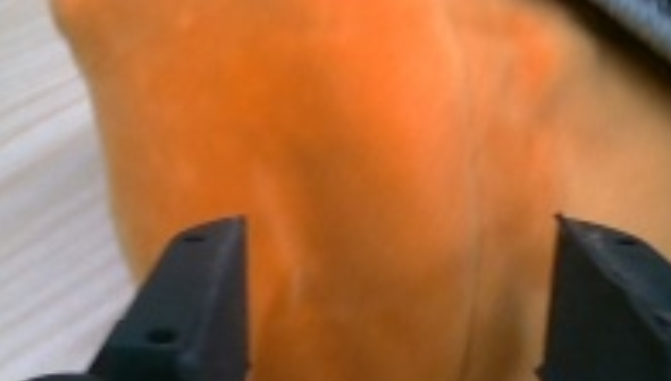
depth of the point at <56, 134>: 9in
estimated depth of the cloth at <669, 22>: 5in
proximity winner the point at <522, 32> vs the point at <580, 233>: The point at <580, 233>
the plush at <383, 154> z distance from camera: 4in
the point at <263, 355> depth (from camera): 4in
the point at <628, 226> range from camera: 5in
